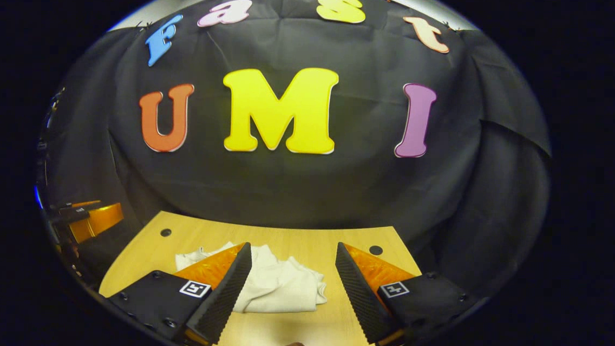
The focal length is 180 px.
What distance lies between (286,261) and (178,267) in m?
0.381

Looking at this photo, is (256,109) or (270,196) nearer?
(256,109)

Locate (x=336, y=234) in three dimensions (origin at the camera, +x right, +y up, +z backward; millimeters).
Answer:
(125, -289, -683)

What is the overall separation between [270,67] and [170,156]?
1.559 feet

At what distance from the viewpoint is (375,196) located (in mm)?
580

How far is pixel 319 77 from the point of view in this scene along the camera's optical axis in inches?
16.69

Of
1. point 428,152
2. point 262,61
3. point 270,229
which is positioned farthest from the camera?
point 270,229

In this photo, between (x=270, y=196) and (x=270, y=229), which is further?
(x=270, y=229)

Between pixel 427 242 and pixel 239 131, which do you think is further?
pixel 427 242

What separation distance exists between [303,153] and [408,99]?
0.404 meters

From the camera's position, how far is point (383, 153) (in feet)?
1.681

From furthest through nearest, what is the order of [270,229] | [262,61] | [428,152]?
[270,229] → [428,152] → [262,61]

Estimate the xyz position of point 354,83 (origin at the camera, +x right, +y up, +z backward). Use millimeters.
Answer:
(142, 294, -434)

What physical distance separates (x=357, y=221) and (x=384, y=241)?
0.177 metres

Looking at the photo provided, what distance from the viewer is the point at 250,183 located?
0.537 metres

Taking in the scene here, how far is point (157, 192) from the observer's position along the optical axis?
52.4cm

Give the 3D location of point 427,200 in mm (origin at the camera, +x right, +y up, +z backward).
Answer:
(514, -126, -608)

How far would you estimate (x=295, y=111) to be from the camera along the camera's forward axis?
458mm

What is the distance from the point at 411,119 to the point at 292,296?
705mm

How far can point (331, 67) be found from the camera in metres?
0.416

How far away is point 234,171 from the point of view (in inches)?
20.37

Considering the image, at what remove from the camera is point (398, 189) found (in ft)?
1.881

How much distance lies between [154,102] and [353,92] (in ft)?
2.193
